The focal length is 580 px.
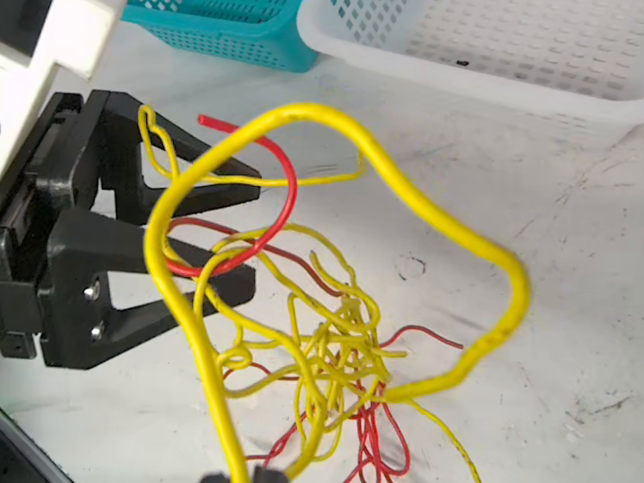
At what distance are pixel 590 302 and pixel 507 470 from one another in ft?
0.371

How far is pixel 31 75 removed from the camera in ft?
0.590

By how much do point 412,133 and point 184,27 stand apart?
21.5 centimetres

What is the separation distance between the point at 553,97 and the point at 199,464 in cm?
34.0

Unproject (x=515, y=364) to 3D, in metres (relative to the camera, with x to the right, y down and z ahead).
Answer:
(0.121, 0.071, 0.411)

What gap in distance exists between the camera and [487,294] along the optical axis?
17.03 inches

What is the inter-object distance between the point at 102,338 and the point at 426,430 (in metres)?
0.253

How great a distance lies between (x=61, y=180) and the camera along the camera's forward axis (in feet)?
0.706

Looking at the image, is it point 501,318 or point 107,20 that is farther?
point 501,318

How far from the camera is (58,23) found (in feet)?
0.558

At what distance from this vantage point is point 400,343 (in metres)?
0.438

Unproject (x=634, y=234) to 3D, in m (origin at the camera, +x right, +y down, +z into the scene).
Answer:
(0.201, -0.008, 0.418)

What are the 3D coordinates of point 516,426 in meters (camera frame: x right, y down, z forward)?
(0.116, 0.105, 0.399)

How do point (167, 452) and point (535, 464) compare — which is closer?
point (535, 464)

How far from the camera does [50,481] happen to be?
1.598 feet

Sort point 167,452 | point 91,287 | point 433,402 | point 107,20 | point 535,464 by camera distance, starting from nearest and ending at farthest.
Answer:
point 107,20 → point 91,287 → point 535,464 → point 433,402 → point 167,452

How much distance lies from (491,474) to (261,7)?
0.456m

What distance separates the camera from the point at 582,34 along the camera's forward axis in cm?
47.5

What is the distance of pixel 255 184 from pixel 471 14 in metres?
0.328

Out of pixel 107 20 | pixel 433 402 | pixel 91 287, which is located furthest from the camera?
pixel 433 402

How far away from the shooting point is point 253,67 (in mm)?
582

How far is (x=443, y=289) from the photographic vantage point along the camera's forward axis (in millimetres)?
442
